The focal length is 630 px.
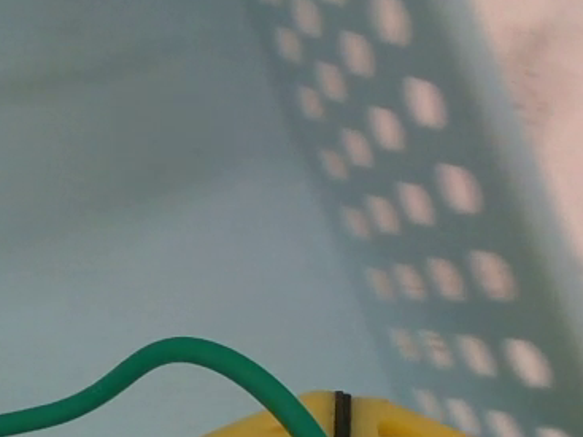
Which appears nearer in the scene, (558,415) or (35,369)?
(558,415)

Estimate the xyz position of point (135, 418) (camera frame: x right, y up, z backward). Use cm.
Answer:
(-3.6, -4.6, -15.0)

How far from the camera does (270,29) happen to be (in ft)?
0.505

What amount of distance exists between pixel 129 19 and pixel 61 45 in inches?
0.69

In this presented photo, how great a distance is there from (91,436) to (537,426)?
0.098 meters

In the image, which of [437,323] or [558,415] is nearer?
[558,415]

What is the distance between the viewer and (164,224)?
0.509ft

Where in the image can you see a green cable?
(129, 372)

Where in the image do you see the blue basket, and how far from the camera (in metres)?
(378, 105), 0.118 metres

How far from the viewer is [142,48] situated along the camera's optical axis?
15.8cm

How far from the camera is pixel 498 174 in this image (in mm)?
90

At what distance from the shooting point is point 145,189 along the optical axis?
0.155 meters

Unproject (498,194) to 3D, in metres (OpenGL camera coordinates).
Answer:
(0.031, 0.004, -0.092)

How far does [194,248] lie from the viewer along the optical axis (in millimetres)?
156

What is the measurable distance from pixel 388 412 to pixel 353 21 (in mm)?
70

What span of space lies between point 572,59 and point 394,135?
0.338 feet

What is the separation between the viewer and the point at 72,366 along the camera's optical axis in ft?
0.487

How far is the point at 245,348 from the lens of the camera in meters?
0.156

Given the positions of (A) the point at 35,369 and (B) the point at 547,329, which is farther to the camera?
(A) the point at 35,369
